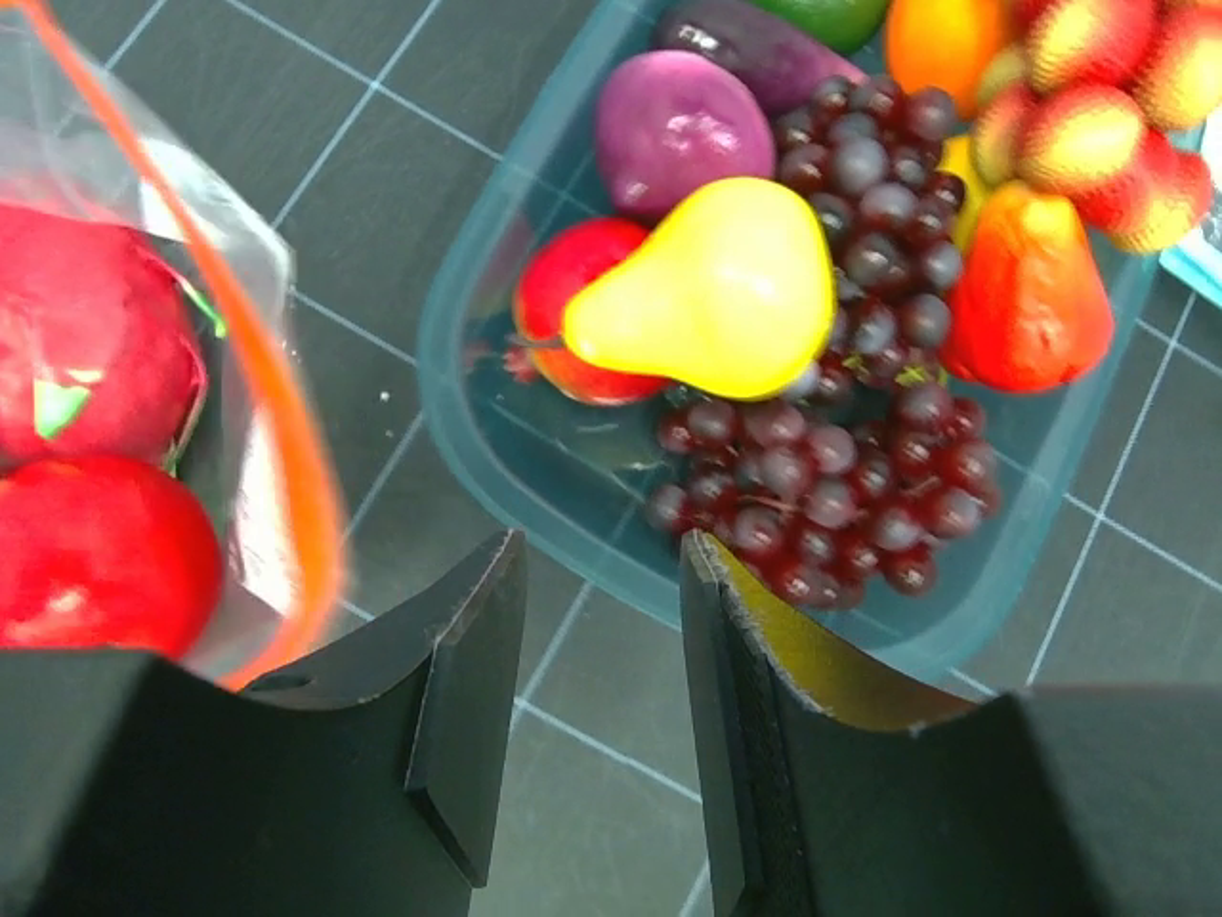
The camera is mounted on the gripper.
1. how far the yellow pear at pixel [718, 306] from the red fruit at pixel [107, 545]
201 millimeters
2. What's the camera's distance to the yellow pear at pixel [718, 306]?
228 millimeters
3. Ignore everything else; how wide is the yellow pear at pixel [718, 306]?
72 millimeters
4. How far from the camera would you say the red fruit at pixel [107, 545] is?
228 millimeters
